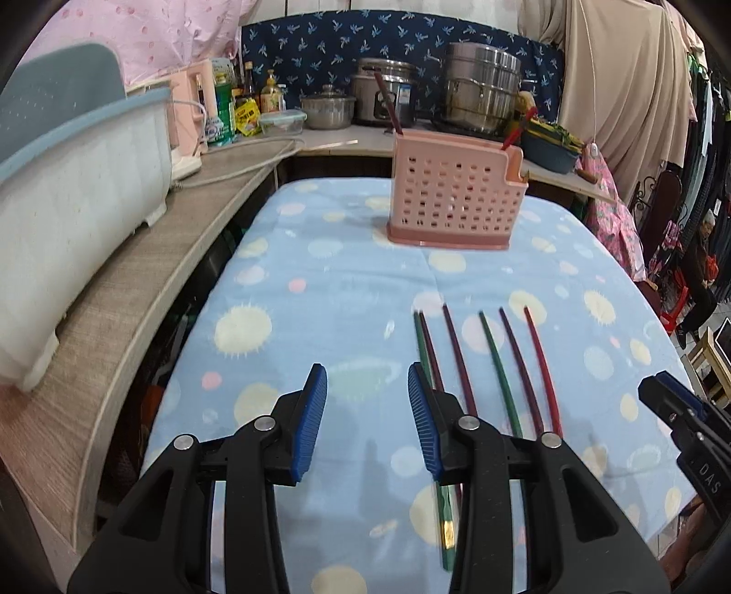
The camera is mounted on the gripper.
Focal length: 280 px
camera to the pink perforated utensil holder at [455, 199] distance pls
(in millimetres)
Approx. 328 millimetres
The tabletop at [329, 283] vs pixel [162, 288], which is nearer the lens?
Pixel [162, 288]
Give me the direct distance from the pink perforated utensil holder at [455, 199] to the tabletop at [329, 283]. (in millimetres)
Approx. 189 millimetres
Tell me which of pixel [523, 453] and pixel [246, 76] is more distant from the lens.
Pixel [246, 76]
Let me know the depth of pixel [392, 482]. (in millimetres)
Approx. 167 millimetres
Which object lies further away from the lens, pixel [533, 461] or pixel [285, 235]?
Pixel [285, 235]
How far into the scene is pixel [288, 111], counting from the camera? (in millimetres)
Approx. 775 millimetres
